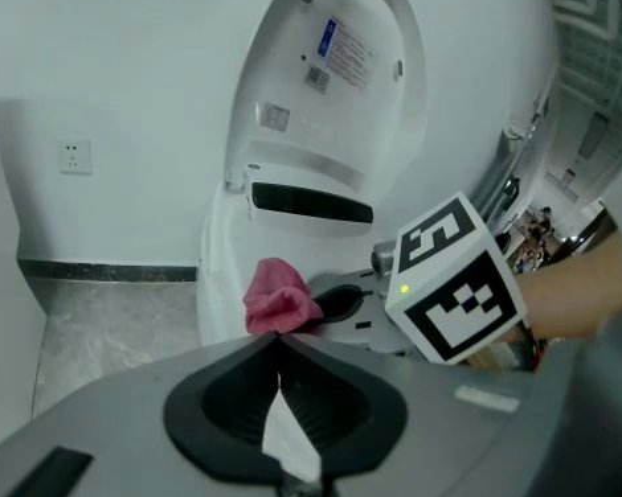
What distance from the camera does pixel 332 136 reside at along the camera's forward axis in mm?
378

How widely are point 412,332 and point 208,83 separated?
505mm

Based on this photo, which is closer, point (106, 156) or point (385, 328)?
point (385, 328)

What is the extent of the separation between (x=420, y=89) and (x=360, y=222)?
359mm

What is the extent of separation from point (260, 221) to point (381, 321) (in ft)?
0.719

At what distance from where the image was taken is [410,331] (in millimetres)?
109

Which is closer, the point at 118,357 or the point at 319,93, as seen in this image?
the point at 319,93

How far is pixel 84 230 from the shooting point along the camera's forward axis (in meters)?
0.333

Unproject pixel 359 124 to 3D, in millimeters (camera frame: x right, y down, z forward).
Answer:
(115, -268, 398)

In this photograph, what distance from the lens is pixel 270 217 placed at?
301 millimetres

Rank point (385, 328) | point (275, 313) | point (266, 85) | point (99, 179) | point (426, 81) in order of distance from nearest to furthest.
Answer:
point (385, 328) < point (275, 313) < point (266, 85) < point (99, 179) < point (426, 81)

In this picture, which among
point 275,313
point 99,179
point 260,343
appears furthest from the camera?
point 99,179

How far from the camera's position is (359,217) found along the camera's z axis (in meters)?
0.432

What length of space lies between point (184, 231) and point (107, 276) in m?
0.345

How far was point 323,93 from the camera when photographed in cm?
31.8

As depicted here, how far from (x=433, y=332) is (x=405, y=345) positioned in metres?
0.024

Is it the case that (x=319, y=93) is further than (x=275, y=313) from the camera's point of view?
Yes

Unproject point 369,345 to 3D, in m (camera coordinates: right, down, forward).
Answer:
(0.043, 0.068, 0.136)

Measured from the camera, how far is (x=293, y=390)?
0.095 metres

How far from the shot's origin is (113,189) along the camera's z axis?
0.326m

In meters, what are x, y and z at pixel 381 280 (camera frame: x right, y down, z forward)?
(0.061, 0.028, 0.172)

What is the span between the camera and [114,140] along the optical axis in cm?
26.4

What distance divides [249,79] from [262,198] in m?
0.192
